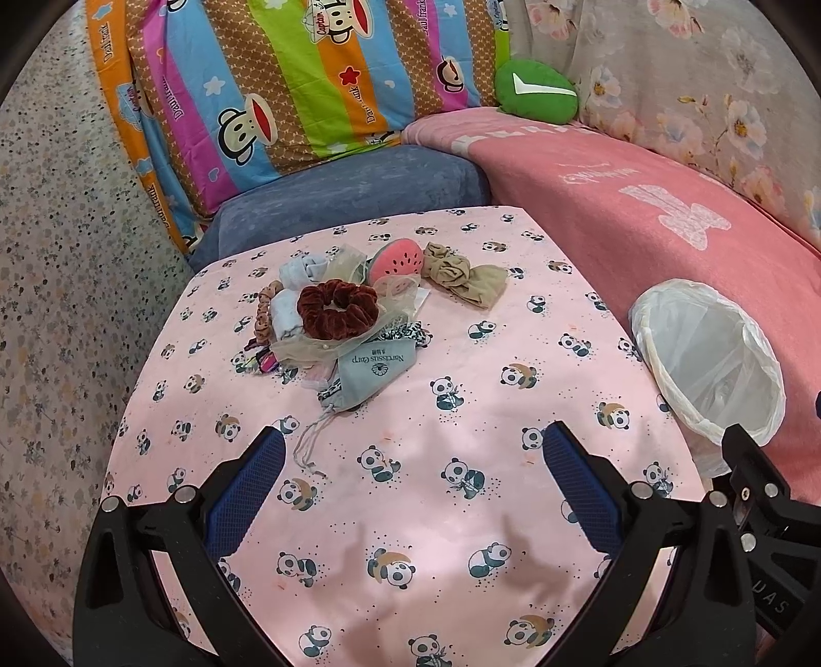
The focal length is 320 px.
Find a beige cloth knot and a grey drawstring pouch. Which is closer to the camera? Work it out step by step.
Beige cloth knot: at (465, 275), depth ≈ 34.2 cm
Grey drawstring pouch: at (370, 365), depth ≈ 29.1 cm
Comparison: 29.1 < 34.2
Answer: grey drawstring pouch
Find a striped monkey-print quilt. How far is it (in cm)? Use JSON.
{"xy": [288, 82], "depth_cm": 65.5}
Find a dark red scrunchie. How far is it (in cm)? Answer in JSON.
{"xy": [336, 308], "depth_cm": 31.5}
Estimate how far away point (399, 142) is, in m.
1.012
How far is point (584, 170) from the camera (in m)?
0.551
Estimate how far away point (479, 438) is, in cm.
25.2
